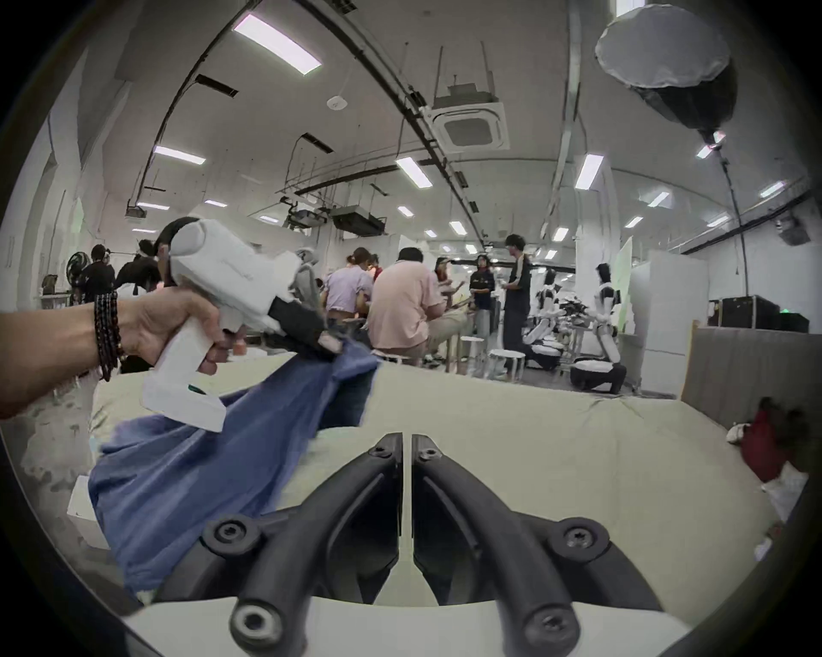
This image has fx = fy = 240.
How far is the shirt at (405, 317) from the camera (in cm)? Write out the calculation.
True size: about 56.8 cm
Opposite edges: (400, 348), (415, 262)
Size in pixels = sqrt((415 - 400)^2 + (348 - 262)^2) = 87 px
Depth = focal length * true size / size in pixels = 240 * 56.8 / 87 = 156.7 cm
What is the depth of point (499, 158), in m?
4.943
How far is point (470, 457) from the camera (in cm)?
42.2
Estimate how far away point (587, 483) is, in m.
0.305
